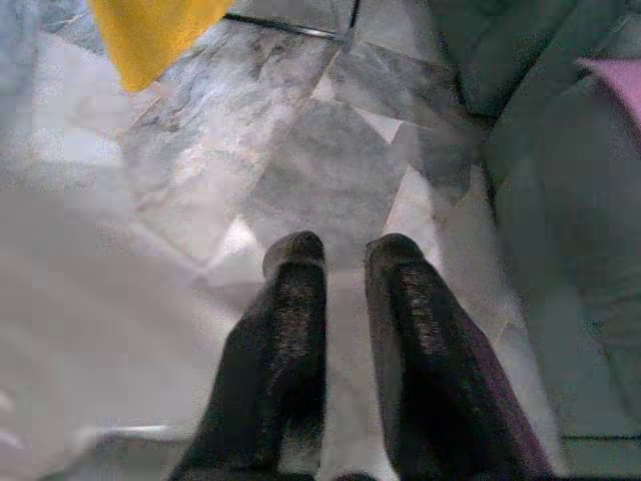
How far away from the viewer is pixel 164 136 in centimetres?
90.0

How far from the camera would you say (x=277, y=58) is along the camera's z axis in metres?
1.097

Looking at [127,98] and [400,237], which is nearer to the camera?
[400,237]

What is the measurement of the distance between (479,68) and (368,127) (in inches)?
13.15

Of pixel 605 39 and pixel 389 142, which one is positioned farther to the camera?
pixel 389 142

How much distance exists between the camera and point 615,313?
1.991 ft

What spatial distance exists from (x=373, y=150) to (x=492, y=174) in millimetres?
298

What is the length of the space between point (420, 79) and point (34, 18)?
1.006 meters

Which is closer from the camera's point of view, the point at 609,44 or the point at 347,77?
the point at 609,44

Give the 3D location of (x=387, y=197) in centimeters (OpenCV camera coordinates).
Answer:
(15.5, -9.0, 95.4)

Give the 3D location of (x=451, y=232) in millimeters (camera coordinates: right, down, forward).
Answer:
(304, -8, 946)

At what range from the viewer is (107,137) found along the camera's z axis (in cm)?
86.8

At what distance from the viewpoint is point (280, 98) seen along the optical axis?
102.8cm

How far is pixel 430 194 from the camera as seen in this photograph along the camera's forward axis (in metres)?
0.988

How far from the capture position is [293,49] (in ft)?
3.704

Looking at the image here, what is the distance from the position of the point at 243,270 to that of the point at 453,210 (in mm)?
521

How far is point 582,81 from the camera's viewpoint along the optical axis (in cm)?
67.7

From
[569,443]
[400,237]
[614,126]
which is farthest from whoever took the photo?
[569,443]

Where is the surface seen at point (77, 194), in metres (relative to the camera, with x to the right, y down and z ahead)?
(-0.481, -0.082, 0.798)

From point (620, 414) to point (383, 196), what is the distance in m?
0.585

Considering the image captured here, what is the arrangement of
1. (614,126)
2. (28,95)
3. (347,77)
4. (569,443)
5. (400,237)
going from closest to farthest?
(400,237) < (614,126) < (569,443) < (28,95) < (347,77)

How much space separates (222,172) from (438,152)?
555 mm

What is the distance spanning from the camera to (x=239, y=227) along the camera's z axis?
0.837m
